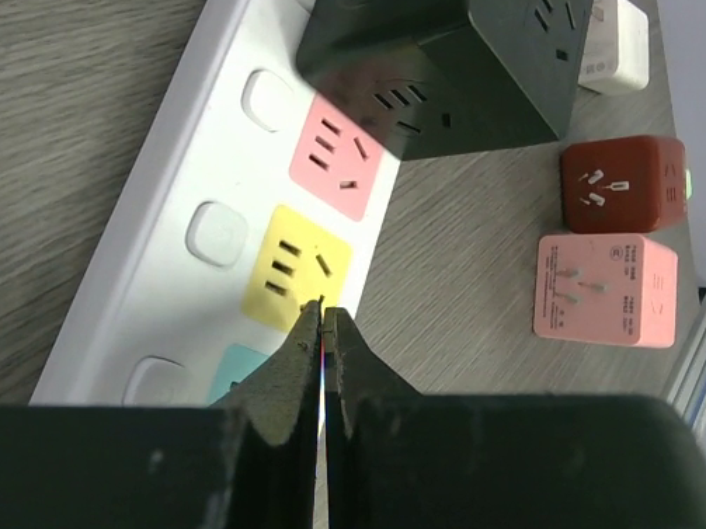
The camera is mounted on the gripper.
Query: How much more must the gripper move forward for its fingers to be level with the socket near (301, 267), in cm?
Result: Approximately 1.9cm.
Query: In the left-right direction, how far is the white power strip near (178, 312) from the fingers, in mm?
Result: 34mm left.
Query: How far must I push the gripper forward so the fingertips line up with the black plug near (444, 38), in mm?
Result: Approximately 39mm.
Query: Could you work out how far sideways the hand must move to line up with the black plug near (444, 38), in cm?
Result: 2.9cm right.
